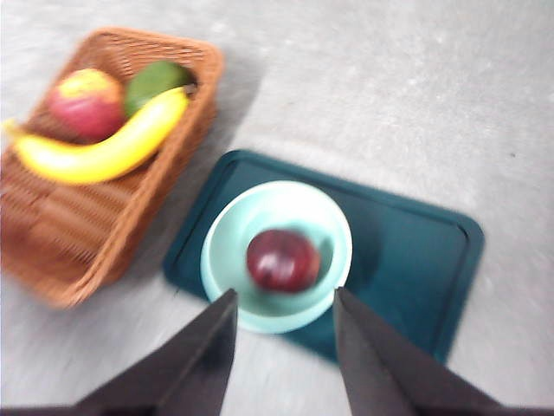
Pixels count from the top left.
Can you tell how far the teal bowl at (227,242) is from the camera?
1. 115 millimeters
2. 198 millimeters
3. 340 millimeters
4. 584 millimeters
3
What is the distance between the camera and the dark maroon plum at (283,260)?
1. 305 millimeters
2. 1421 millimeters
3. 510 millimeters
4. 851 millimeters
1
What distance is the point at (245,173) from the camera at?
1. 410 millimeters
2. 215 millimeters
3. 781 millimeters
1
Does the camera see the point at (477,306) at a greater distance than the point at (94,81)?
1. No
2. Yes
1
Range to the point at (260,70)?
1. 463 millimeters
2. 990 millimeters
3. 216 millimeters
1
Which is further into the scene, the point at (537,257) or the point at (256,181)?
1. the point at (256,181)
2. the point at (537,257)
1
depth from camera for the point at (222,234)
1. 472 millimeters
2. 336 millimeters
2
How far is it from the point at (537,257) over to the teal bowl at (227,242)?
1. 165 millimeters
2. 257 millimeters
2
